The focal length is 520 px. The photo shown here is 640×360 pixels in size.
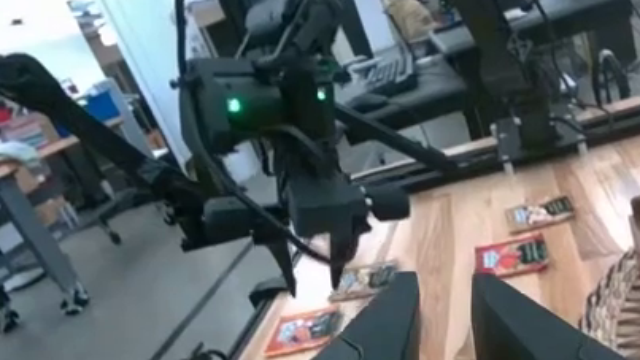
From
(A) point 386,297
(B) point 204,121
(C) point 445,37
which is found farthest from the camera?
(C) point 445,37

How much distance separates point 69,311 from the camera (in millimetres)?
3556

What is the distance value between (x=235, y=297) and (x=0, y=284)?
189.7 centimetres

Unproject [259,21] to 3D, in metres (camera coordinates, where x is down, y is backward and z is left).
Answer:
(-0.134, -0.452, 0.049)

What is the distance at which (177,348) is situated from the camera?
8.261ft

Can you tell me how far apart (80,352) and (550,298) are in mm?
2985

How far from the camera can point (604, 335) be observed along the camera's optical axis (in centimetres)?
36.0

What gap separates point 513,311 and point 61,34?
5280mm

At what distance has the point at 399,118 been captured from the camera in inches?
44.69

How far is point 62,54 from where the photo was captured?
4765mm

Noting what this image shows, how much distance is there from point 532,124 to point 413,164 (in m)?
0.217

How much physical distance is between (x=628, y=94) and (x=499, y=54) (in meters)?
0.997

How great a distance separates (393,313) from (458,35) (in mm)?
1211

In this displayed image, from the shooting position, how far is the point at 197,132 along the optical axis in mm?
415

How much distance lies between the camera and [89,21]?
4741 mm

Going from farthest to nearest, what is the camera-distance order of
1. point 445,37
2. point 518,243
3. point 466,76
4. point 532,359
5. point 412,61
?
point 412,61
point 445,37
point 466,76
point 518,243
point 532,359

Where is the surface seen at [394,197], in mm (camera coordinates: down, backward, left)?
(17, -486, -72)

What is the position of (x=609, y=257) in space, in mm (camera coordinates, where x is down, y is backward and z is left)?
(73, -451, -273)

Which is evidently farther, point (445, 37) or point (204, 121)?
point (445, 37)

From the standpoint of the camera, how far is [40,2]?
4.634 metres

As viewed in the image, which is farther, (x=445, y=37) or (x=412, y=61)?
(x=412, y=61)

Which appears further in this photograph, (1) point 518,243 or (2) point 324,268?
(2) point 324,268

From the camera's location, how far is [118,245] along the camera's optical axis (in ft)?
15.299
